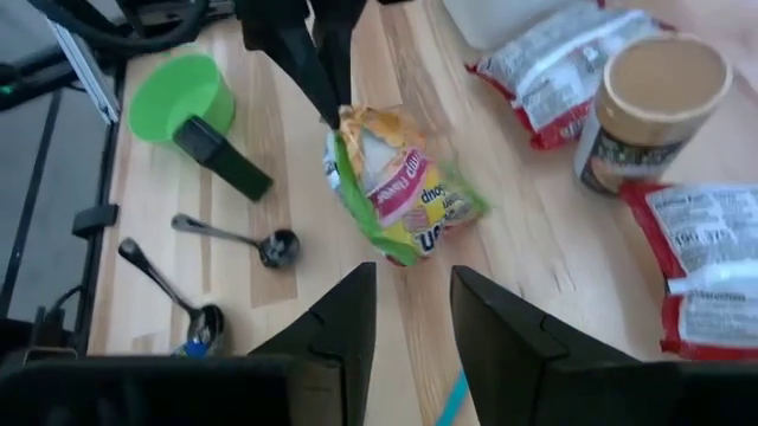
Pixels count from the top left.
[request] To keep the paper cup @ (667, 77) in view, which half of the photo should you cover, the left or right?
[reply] Left.
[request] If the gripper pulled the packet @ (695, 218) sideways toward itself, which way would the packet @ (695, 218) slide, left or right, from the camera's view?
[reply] Left.
